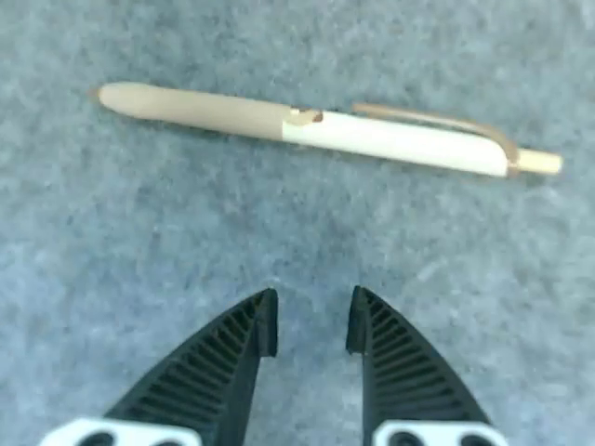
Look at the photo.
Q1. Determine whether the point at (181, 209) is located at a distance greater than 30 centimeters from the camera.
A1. No

